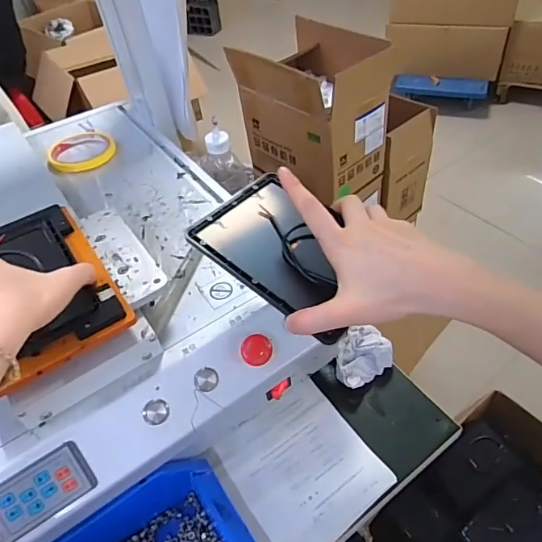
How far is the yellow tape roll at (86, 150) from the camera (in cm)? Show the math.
Edges: (47, 160), (116, 145)
Physical size ≈ 10.2 cm
Size in the image = √((116 - 47)² + (160 - 145)²) = 71 px
Focal length ≈ 450 px
Depth = focal length · physical size / size in the image = 450 · 10.2 / 71 = 64.6 cm
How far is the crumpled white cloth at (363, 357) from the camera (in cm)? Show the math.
Edges: (357, 325), (357, 388)
Physical size ≈ 7.5 cm
Size in the image = 388 - 325 = 63 px
Depth = focal length · physical size / size in the image = 450 · 7.5 / 63 = 53.6 cm
